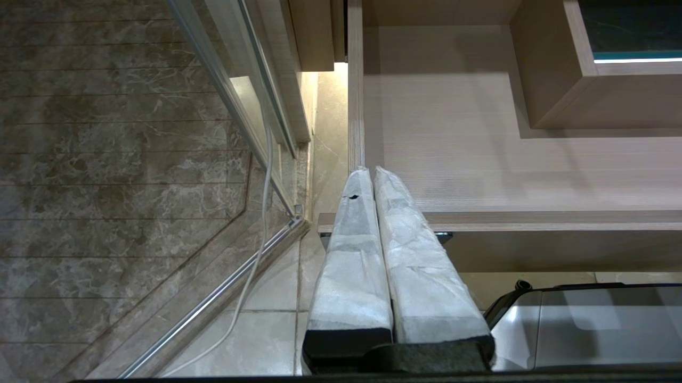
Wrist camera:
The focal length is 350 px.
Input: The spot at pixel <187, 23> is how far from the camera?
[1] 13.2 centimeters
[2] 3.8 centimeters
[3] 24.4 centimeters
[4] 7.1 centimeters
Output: 3
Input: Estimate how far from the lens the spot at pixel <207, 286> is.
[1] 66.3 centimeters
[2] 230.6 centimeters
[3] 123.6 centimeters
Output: 1
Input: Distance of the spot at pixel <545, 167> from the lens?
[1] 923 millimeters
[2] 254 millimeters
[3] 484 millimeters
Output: 3
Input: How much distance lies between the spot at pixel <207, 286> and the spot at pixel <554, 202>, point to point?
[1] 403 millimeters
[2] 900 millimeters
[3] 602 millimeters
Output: 3
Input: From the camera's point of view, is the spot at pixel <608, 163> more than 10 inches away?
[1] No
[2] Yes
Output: 2
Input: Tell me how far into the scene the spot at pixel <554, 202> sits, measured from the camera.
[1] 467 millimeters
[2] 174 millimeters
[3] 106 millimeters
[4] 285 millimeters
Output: 1
